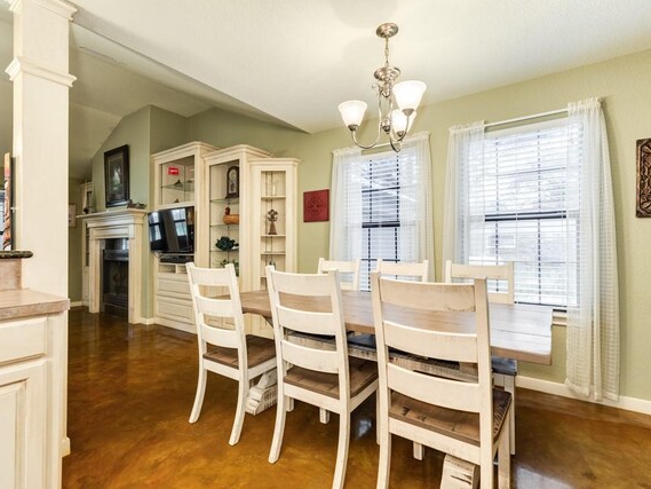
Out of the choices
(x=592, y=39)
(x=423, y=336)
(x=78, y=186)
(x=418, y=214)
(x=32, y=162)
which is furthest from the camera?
(x=78, y=186)

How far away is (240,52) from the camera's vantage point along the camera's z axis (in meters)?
2.27

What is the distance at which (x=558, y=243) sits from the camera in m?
2.50

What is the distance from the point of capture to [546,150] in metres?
2.54

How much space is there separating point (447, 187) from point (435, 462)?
210cm

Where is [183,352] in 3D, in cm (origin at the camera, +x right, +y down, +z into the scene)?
(-153, 116, 340)

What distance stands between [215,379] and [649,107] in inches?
151

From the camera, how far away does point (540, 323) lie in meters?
1.53

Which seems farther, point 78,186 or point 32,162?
point 78,186

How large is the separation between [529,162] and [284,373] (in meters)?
2.50

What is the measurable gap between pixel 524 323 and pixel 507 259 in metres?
1.31

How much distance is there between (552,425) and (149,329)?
4.49 meters

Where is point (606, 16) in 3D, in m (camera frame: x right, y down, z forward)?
(1.65, -1.33, 1.87)

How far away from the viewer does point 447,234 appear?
283cm

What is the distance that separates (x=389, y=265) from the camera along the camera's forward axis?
8.25 ft

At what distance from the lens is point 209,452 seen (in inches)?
68.5

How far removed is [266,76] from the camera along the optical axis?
2.59 metres

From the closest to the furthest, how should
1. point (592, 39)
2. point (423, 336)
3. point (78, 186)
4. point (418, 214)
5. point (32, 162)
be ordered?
point (423, 336), point (32, 162), point (592, 39), point (418, 214), point (78, 186)

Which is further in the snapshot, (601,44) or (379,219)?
(379,219)

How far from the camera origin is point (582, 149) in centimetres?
232

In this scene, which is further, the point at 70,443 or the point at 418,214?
the point at 418,214

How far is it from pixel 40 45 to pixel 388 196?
9.03ft

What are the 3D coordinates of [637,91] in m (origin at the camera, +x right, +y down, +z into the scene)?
(2.17, -1.07, 2.22)
